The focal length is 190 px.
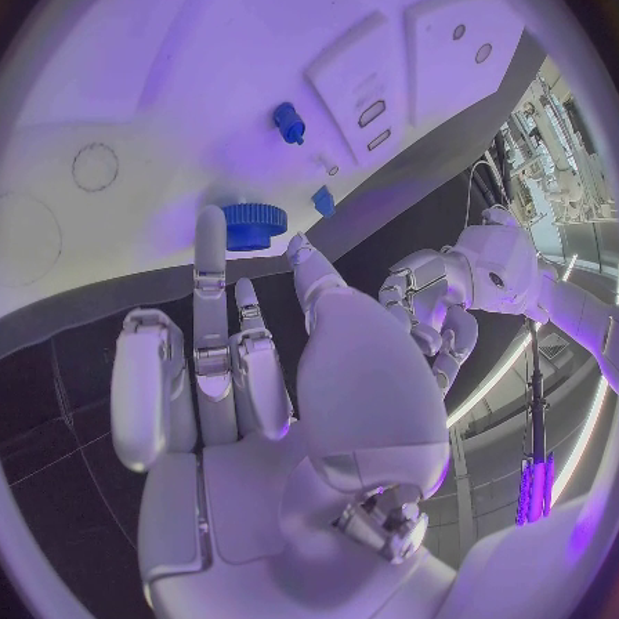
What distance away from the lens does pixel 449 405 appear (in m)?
0.917

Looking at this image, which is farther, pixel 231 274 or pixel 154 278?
pixel 231 274

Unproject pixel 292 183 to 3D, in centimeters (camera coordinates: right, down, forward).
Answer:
(-1.4, -8.9, 15.0)

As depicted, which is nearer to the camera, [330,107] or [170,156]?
[170,156]

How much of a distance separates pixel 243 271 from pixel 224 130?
0.209 metres

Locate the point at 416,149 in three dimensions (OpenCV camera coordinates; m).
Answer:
(0.146, -0.172, 0.194)

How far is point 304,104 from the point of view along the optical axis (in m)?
0.085

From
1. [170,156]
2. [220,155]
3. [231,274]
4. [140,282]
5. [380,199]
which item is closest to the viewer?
[170,156]

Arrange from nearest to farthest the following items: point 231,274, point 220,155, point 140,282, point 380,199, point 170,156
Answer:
1. point 170,156
2. point 220,155
3. point 140,282
4. point 231,274
5. point 380,199

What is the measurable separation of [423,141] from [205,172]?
25.1 centimetres

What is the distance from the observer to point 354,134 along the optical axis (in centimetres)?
11.8

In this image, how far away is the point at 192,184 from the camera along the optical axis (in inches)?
3.54

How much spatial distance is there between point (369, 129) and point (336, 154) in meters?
0.035

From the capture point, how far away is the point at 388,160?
19.5 cm

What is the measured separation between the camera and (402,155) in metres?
0.193

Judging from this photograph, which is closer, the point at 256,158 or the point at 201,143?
the point at 201,143

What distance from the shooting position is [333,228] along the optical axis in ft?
1.109

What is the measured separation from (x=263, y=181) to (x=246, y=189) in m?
0.014

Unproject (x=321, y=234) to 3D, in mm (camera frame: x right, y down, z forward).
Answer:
(22, -109, 327)

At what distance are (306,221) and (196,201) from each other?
0.157m

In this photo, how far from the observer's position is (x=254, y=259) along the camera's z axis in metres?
0.254

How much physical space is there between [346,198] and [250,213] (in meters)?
0.170

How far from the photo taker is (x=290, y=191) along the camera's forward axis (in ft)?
0.526
